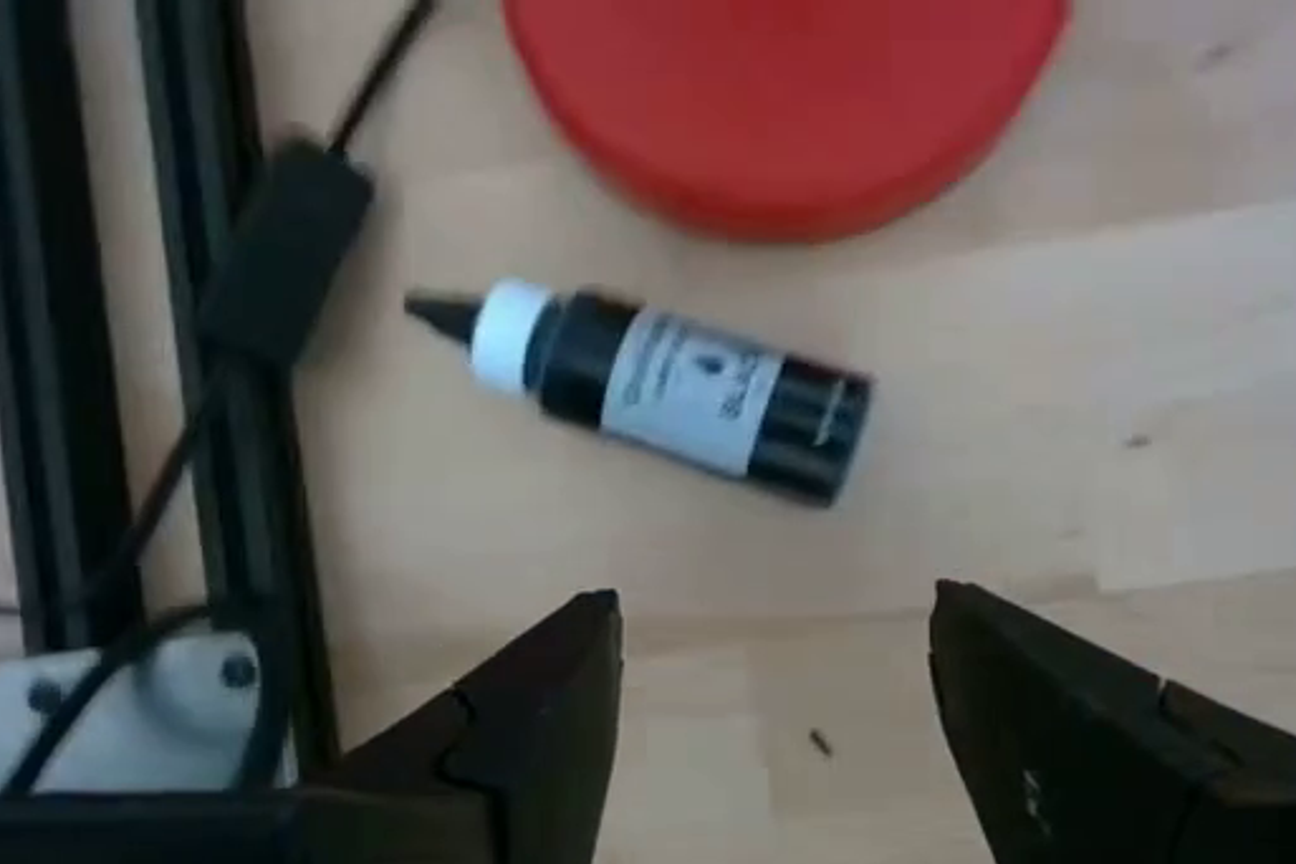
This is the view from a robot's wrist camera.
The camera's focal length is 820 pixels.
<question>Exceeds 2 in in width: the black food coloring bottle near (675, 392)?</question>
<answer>no</answer>
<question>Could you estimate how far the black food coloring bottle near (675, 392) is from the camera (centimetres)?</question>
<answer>18.6</answer>
